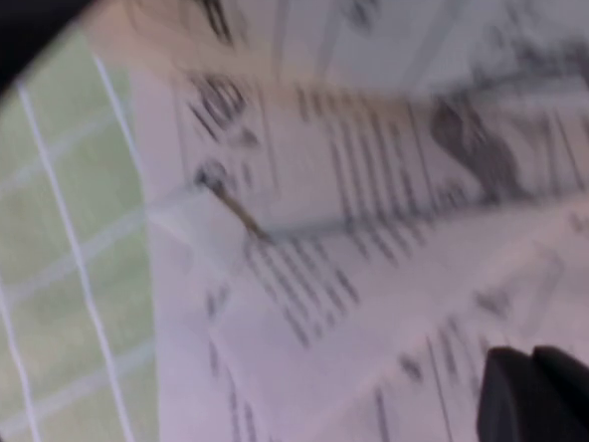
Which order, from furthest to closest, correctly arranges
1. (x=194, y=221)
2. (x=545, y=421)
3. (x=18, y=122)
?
1. (x=18, y=122)
2. (x=194, y=221)
3. (x=545, y=421)

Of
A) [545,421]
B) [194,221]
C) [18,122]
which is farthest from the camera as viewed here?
[18,122]

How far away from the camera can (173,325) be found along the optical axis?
226 millimetres

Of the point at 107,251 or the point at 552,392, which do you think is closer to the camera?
the point at 552,392

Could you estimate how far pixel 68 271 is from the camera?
0.250 meters

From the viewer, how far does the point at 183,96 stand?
251 millimetres

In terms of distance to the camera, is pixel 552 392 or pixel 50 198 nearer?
pixel 552 392

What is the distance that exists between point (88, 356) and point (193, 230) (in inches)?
2.58

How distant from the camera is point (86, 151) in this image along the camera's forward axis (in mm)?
262

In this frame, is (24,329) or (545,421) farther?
(24,329)

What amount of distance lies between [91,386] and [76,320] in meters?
0.028

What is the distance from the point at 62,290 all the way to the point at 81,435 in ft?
0.192

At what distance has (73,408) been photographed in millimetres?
233

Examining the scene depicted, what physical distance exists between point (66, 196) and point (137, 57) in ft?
0.223

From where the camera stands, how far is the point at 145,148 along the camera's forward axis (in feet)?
0.827

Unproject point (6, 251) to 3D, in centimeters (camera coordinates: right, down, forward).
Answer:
(-12.6, 1.3, 26.4)

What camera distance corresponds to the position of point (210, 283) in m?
0.223

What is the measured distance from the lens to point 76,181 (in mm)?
260

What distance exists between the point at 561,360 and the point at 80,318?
7.48 inches

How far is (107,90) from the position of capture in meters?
0.266

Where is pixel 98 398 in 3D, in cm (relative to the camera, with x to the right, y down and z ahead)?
(-7.5, 6.8, 23.0)

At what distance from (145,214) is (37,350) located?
0.071 meters

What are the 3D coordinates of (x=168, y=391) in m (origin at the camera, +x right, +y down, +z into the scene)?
(-0.046, 0.063, 0.221)
